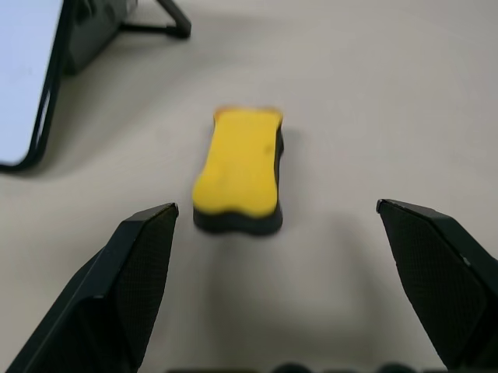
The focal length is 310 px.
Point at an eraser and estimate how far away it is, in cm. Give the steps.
Position in the image: (236, 172)
Opposite edges: (201, 171), (278, 171)
Span in the image = 278 - 201 = 77 px
Actual span ≈ 3.4 cm
Depth = focal length * actual span / span in the image = 310 * 3.4 / 77 = 13.7 cm
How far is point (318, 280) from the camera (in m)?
0.117
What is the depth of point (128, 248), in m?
0.068
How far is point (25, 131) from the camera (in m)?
0.143
